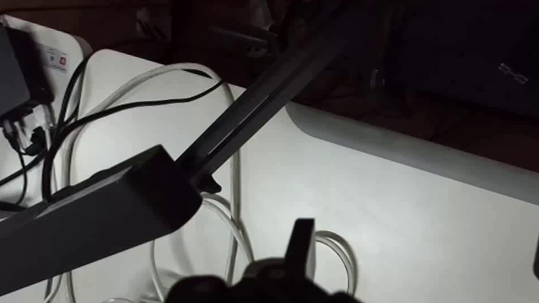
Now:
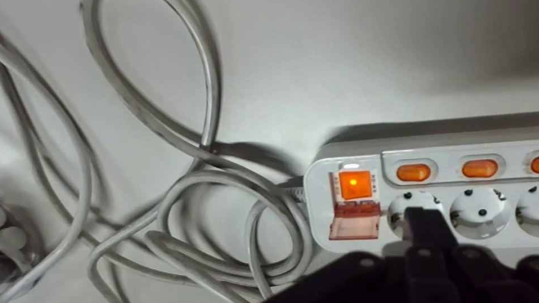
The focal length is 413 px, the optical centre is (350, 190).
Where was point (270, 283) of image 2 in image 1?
out of view
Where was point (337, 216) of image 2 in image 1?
out of view
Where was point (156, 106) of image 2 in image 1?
hidden
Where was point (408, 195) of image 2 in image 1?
out of view
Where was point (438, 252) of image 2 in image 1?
on the gripper
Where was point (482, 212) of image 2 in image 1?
out of view
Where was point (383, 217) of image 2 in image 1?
out of view
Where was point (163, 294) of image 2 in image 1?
out of view
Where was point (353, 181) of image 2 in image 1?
out of view
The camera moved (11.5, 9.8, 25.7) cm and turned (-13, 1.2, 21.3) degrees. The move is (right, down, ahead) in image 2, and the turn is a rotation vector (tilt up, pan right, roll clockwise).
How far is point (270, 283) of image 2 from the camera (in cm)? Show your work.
Same point in image 1: out of view, so can't triangulate
Depth: about 35.7 cm
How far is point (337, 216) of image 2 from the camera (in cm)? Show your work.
Same point in image 1: out of view, so can't triangulate
Depth: about 28.9 cm
